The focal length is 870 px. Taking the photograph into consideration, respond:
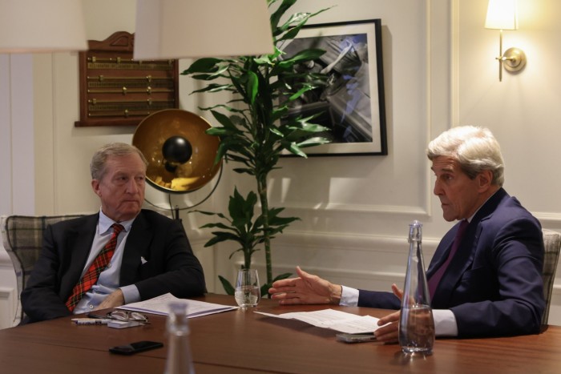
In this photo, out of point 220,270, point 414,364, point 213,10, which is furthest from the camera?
point 220,270

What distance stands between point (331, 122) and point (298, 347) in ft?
9.58

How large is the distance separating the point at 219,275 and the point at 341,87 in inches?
52.6

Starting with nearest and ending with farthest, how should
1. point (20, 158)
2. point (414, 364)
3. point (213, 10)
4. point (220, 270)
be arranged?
point (213, 10)
point (414, 364)
point (20, 158)
point (220, 270)

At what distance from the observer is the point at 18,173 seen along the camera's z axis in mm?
4391

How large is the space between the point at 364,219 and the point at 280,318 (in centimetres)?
243

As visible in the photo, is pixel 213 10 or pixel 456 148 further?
pixel 456 148

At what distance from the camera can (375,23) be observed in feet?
16.2

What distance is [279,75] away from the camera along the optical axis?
4906mm

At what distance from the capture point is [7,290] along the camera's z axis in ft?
14.8

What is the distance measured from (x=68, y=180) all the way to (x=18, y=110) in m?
0.43

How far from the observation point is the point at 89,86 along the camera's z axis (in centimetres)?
459

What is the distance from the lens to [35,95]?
4.33 metres

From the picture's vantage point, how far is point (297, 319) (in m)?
2.71

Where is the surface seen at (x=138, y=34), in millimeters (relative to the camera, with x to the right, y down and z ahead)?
(-294, -315, 1808)

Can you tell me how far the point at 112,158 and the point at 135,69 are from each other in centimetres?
124

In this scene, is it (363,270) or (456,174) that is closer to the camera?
(456,174)

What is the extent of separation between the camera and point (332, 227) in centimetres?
523

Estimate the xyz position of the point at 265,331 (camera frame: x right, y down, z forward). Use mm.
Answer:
(-43, 422, 2557)

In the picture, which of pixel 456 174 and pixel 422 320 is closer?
pixel 422 320

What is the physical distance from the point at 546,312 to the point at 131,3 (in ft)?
9.59

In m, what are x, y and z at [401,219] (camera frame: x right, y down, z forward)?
(0.69, 0.19, 4.98)

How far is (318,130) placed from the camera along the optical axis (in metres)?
4.86
